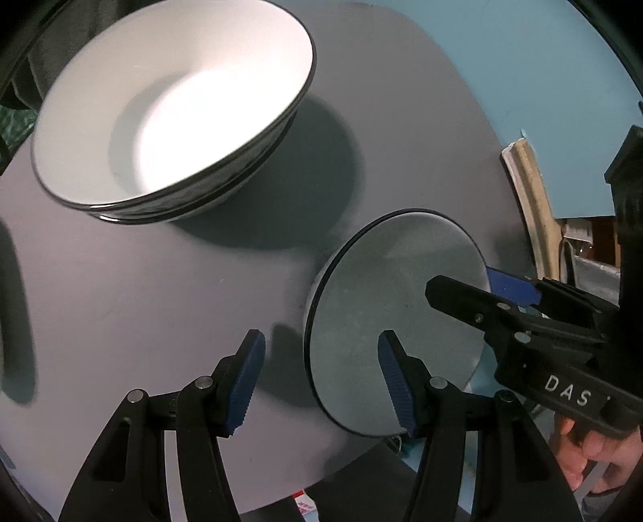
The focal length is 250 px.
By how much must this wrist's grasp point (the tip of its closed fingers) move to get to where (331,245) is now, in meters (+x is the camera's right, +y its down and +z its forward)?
(0.007, -0.049, 0.008)

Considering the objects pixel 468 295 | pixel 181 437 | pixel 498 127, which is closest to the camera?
pixel 181 437

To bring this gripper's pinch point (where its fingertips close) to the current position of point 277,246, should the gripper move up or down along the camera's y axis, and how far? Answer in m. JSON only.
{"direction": "up", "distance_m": 0.047}

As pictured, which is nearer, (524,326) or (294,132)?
(524,326)

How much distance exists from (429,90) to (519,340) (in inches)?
8.58

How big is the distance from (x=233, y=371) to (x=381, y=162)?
0.146 m

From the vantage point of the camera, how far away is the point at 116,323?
0.328 ft

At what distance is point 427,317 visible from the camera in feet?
0.426

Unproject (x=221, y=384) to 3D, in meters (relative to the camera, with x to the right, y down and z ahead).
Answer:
(-0.032, 0.038, 0.071)

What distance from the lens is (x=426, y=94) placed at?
0.533 feet

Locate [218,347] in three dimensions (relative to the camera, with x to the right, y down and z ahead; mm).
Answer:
(-54, 42, 120)

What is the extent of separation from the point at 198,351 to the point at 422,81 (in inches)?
10.78

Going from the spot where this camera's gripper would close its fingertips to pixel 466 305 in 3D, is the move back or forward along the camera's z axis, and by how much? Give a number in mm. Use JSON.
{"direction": "back", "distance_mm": 35}

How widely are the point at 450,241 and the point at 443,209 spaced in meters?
0.071

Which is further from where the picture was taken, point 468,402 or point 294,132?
point 294,132

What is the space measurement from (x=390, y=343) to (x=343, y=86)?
0.540 ft

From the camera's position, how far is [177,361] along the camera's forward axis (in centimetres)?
11.2

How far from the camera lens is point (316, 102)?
0.132 m

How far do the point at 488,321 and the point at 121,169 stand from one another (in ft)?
0.599

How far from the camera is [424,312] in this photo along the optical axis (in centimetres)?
13.1

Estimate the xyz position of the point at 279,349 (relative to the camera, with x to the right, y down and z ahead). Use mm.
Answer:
(-22, 44, 130)

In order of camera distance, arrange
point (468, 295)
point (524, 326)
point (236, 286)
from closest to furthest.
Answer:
1. point (524, 326)
2. point (468, 295)
3. point (236, 286)

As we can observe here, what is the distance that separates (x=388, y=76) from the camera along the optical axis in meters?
0.149

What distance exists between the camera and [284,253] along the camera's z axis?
0.130m

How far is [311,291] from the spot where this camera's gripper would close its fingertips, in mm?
23

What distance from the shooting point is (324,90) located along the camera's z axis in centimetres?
13.3

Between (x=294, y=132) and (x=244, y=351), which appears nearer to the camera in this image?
(x=244, y=351)
